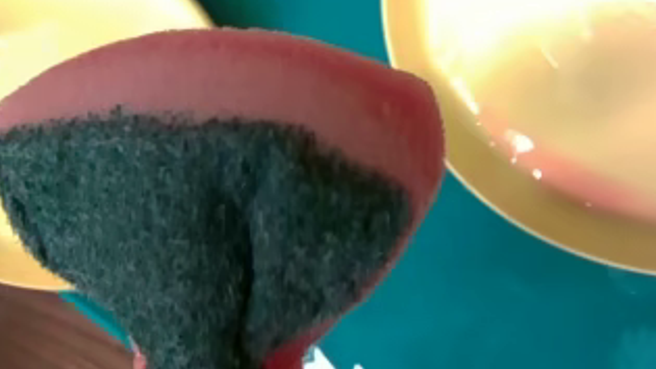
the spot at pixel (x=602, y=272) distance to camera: 26.8 cm
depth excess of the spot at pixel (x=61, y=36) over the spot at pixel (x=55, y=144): 19.2 cm
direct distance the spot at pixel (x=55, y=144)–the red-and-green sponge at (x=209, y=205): 1.9 cm
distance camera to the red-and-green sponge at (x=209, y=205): 7.3 cm
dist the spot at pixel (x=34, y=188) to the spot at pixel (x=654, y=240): 22.3 cm
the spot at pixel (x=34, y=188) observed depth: 7.6 cm
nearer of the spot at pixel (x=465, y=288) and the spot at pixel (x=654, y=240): the spot at pixel (x=654, y=240)
